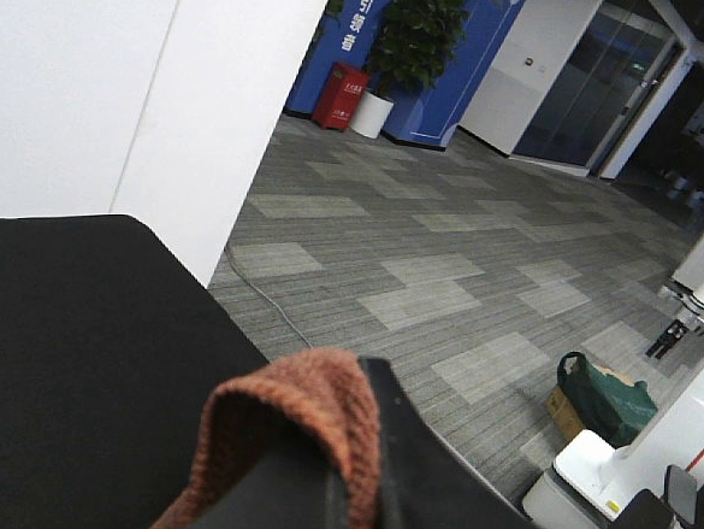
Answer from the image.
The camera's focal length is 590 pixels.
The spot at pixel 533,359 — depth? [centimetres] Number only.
312.7
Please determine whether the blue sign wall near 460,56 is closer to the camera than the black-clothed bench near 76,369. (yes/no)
no
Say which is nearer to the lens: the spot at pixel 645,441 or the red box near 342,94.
spot at pixel 645,441
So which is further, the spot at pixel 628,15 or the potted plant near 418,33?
spot at pixel 628,15
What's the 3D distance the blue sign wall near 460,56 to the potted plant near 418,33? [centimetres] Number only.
76.1
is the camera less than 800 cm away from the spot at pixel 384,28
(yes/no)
yes
